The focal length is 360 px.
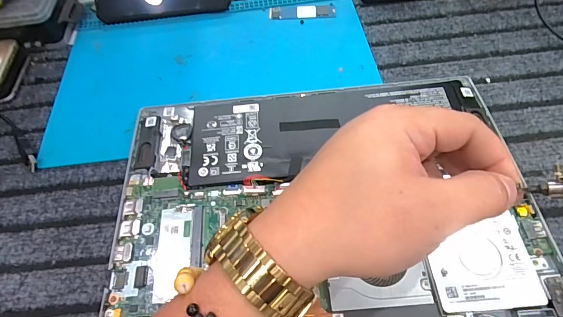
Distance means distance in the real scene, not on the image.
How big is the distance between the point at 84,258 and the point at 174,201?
0.278 feet

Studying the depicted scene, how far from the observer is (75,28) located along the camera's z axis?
42.8 centimetres

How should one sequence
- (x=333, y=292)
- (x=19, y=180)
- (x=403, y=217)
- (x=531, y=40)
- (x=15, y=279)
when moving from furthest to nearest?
(x=531, y=40)
(x=19, y=180)
(x=15, y=279)
(x=333, y=292)
(x=403, y=217)

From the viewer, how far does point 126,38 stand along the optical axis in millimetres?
423

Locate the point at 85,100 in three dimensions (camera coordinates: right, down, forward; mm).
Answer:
(-204, -61, 367)

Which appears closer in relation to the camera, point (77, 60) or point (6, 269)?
point (6, 269)

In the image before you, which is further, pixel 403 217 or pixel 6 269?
pixel 6 269

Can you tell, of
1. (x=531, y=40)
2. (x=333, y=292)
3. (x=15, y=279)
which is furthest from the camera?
(x=531, y=40)

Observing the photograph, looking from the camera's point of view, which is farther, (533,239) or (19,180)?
(19,180)

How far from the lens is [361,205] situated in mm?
164

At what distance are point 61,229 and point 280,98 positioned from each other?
0.742 ft

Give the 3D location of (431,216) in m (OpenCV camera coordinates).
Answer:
(0.067, 0.025, 0.162)

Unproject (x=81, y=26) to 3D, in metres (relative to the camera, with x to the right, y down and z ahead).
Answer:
(-0.249, -0.164, 0.431)

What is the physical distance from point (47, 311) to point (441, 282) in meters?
0.293

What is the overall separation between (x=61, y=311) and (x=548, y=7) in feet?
1.880

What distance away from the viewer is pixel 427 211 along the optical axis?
16.2 cm

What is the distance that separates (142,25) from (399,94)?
32.0 centimetres

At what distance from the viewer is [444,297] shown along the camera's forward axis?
0.252 metres

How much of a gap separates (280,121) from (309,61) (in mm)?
99

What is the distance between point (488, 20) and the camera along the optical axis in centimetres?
40.3

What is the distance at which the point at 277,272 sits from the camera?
166 millimetres

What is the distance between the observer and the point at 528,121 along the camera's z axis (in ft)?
1.100

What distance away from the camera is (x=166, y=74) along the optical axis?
39.1cm
